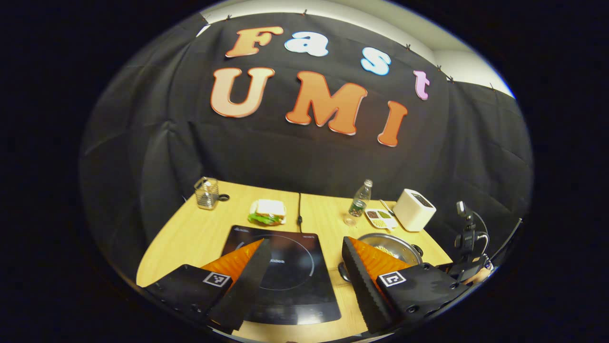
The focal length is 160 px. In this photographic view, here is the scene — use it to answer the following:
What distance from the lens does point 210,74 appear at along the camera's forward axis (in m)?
0.519

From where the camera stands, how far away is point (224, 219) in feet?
1.503

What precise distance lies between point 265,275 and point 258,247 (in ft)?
0.754

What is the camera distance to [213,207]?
48.8 cm

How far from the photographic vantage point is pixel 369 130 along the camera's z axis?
0.735 metres

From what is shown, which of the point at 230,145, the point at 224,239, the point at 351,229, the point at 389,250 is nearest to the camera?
the point at 224,239

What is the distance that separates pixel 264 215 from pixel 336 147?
1.694 feet

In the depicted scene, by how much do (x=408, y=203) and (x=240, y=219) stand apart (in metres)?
0.761

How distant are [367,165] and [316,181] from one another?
0.310m

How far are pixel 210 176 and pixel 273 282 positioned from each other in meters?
0.769

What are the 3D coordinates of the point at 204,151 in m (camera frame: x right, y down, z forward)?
(-0.560, -0.147, 0.717)

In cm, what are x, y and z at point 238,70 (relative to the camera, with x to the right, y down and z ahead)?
(-32.6, -58.4, 53.4)

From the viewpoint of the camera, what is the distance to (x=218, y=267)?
0.078 metres

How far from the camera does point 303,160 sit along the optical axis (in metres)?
0.776

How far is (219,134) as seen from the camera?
2.229 ft

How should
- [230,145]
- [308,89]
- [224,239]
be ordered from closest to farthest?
[224,239], [308,89], [230,145]

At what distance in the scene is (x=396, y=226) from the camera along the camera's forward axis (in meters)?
0.594

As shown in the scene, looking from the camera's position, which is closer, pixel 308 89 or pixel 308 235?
pixel 308 235

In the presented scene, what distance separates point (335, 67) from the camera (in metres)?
0.575

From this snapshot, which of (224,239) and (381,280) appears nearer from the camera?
(381,280)

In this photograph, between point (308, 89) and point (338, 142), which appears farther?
point (338, 142)

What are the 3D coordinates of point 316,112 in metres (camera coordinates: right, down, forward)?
(0.056, -0.337, 0.674)

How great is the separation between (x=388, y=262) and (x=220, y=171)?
879mm
